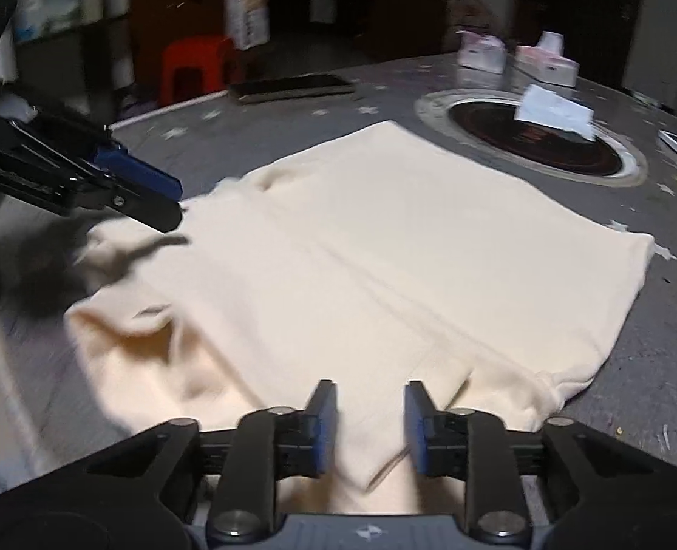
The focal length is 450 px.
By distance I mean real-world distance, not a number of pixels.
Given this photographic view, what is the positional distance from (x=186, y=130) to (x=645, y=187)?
51.2cm

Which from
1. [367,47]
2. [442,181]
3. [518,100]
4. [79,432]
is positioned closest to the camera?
[79,432]

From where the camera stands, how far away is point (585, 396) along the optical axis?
199 millimetres

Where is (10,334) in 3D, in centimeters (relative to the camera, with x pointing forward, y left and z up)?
(21.1, 19.3, -3.4)

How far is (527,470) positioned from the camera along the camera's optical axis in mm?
82

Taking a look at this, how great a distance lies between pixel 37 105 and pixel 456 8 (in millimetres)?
4442

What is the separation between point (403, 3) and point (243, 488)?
4.176 meters

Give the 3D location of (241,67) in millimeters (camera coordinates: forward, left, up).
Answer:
(2105, 506, 1061)

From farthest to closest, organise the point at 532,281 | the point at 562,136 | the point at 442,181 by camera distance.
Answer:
the point at 562,136, the point at 442,181, the point at 532,281

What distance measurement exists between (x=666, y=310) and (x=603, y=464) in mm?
260

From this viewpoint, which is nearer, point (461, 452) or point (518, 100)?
point (461, 452)

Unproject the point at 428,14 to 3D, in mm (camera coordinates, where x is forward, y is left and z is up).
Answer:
(3621, -799, 2413)

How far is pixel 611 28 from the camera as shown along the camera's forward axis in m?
3.509

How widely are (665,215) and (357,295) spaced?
0.359m

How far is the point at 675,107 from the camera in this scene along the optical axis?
11.123ft

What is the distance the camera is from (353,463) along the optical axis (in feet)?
0.467

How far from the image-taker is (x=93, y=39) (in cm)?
151.7

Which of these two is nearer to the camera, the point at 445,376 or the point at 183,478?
the point at 183,478

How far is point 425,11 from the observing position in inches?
141.05

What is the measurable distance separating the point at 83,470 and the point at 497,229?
29.3cm

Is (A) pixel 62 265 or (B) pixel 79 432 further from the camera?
(A) pixel 62 265

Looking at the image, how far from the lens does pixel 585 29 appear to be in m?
3.669

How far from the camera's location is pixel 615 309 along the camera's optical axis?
236mm
